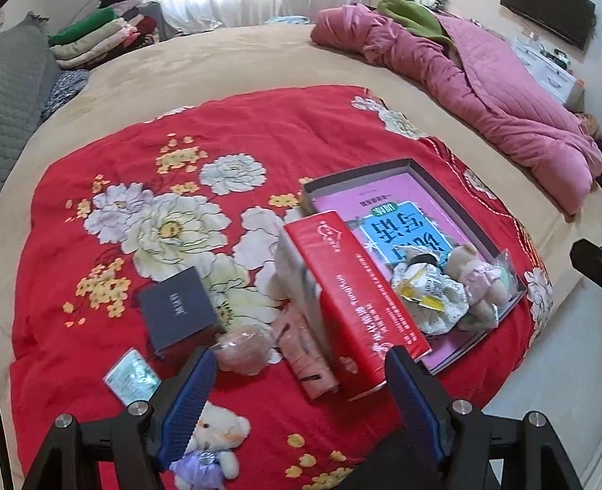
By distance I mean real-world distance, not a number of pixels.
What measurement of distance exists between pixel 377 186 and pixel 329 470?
1.368ft

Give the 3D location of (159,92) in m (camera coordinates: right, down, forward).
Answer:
(-0.432, -0.484, 0.705)

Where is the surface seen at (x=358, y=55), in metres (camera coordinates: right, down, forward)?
(0.232, -0.796, 0.966)

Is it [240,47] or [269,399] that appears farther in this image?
[240,47]

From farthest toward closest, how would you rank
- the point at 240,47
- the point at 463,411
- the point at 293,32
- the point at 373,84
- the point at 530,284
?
the point at 293,32 → the point at 240,47 → the point at 373,84 → the point at 530,284 → the point at 463,411

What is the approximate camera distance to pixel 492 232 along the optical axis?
0.41 metres

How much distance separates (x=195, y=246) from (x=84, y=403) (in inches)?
10.20

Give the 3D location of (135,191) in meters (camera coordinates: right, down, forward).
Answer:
(-0.295, -0.104, 0.439)

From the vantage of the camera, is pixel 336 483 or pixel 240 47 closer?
pixel 336 483

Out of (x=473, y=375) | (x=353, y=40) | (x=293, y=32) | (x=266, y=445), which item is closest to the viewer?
(x=266, y=445)

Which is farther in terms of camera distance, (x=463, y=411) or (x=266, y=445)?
(x=266, y=445)

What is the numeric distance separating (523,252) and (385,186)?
11.28 inches

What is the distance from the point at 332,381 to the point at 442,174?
439mm

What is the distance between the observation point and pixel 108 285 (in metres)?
0.33

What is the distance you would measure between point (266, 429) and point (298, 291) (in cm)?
15.0

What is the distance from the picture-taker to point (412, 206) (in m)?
0.44

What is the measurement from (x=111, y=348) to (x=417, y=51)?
44.08 inches

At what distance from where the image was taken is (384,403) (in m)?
0.27

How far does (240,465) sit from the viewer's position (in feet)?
0.71

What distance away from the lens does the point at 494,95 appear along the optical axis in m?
0.61

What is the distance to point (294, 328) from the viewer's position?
281mm

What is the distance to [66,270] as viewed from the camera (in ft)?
1.09

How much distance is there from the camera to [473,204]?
1.485ft
